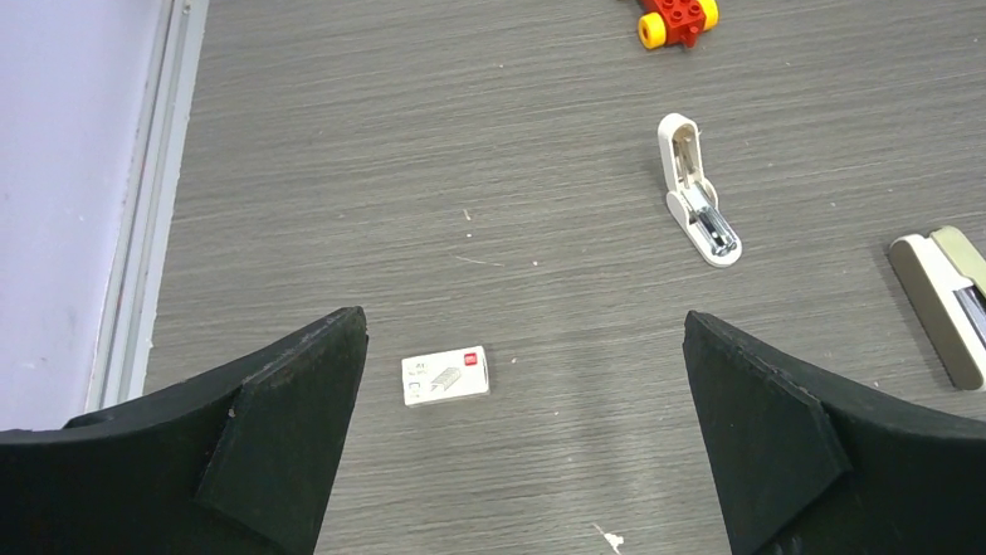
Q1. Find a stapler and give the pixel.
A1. <969, 310>

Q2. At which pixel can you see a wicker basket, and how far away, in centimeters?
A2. This photo doesn't show any wicker basket.

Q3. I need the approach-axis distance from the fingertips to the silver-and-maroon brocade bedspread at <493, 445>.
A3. I don't see the silver-and-maroon brocade bedspread anywhere in the frame.

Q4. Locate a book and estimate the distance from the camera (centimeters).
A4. The camera can't see the book from here.

